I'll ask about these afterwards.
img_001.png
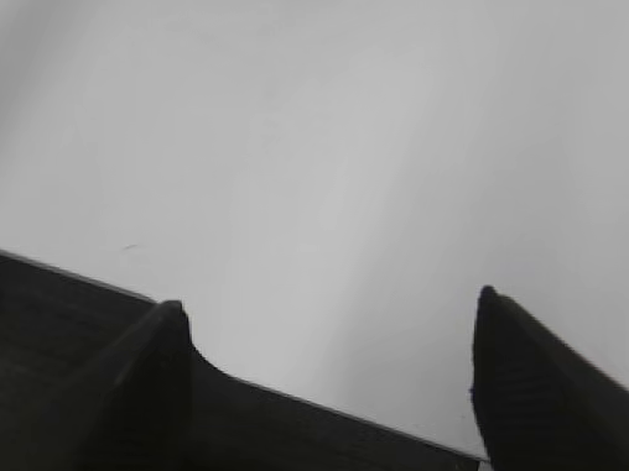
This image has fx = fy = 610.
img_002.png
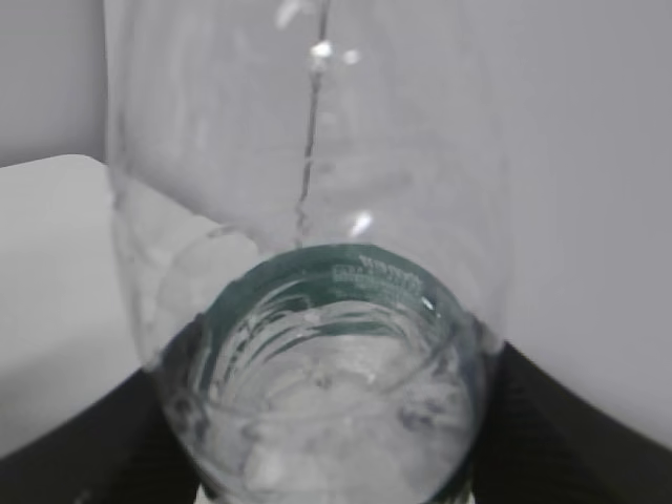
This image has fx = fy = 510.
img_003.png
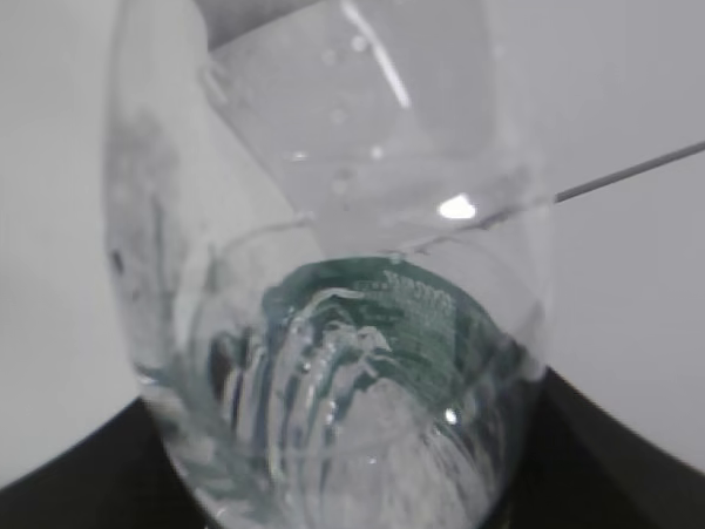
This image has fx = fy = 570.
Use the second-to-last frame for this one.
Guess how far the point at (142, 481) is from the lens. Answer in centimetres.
About 7.4cm
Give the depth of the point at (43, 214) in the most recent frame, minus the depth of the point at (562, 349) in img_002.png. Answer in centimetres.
-5.3cm
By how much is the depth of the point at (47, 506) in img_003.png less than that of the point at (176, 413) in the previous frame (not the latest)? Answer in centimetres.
2.4cm
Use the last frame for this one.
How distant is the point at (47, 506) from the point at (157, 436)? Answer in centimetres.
About 1.8cm
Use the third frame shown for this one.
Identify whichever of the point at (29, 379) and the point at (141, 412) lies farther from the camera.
The point at (29, 379)
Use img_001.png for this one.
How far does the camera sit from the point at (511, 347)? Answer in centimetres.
About 9.9cm
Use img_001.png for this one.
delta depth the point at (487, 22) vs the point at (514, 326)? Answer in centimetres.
About 28.9cm
